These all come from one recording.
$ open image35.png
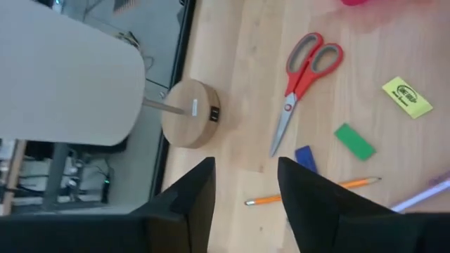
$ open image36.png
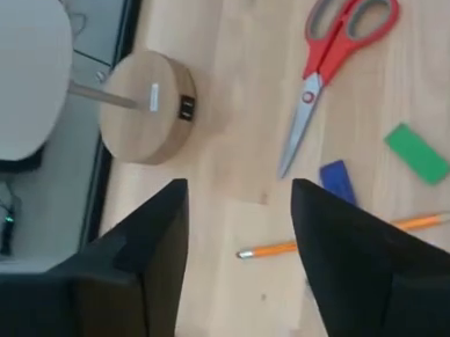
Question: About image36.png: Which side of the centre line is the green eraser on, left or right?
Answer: Right

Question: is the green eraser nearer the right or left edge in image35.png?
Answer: Right

